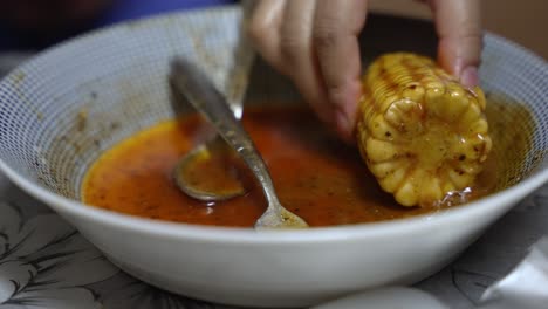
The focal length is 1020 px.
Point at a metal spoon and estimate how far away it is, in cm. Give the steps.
Pixel: (218, 143)
Endpoints: (199, 199), (251, 2)
Apparent size = √((251 − 199)² + (199 − 2)²) = 204 px
True size ≈ 9.5 cm
Distance from the camera = focal length × true size / apparent size = 1020 × 9.5 / 204 = 47.5 cm
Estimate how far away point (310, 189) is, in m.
0.44
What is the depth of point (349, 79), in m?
0.43
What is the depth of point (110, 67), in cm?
50.4
